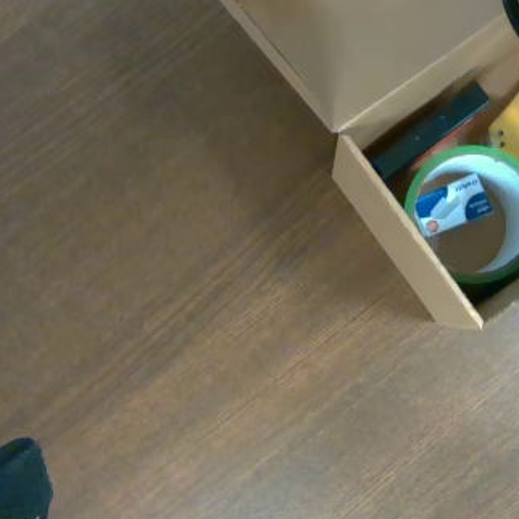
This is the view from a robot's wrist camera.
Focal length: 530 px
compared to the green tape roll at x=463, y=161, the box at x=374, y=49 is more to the left in this shot.
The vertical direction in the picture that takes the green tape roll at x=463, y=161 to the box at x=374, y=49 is up.
